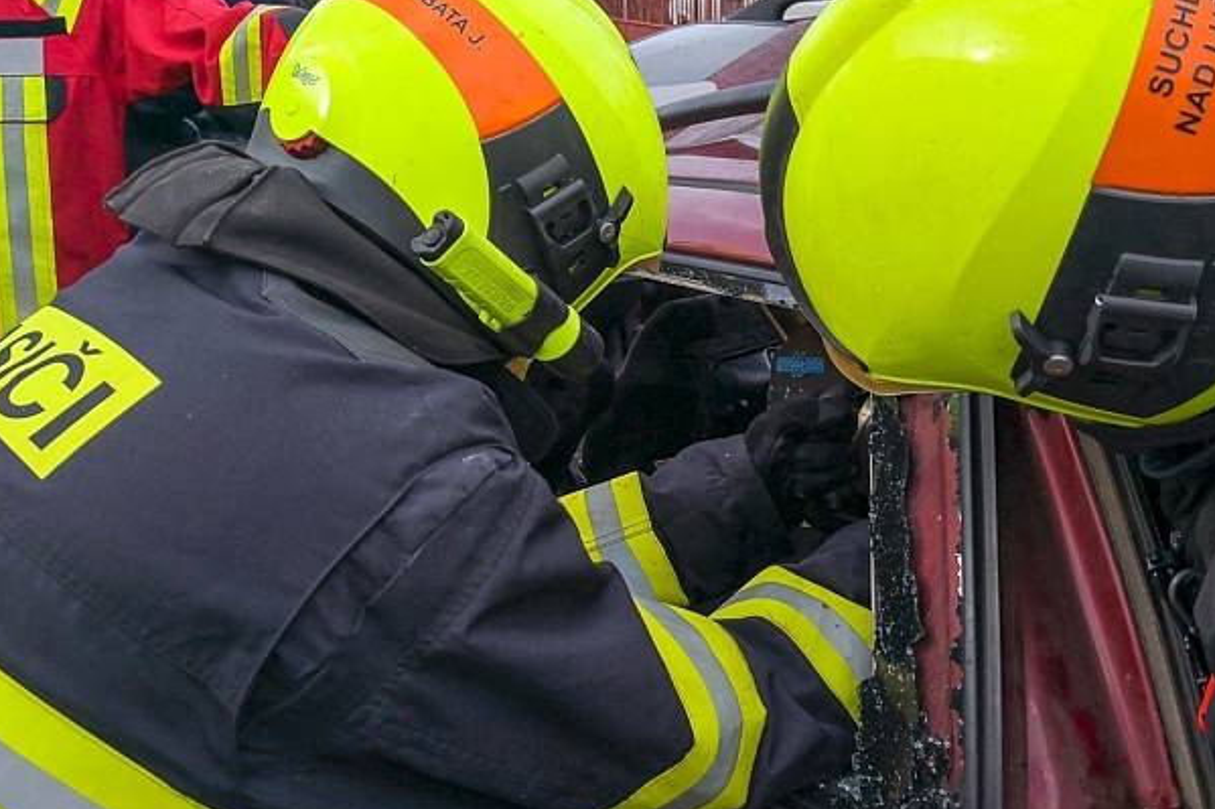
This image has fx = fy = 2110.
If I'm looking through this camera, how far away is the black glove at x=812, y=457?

approximately 139.7 cm

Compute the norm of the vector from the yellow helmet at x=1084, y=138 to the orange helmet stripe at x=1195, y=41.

approximately 6.6 cm

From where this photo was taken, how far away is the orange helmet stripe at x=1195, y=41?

approximately 94.9 cm

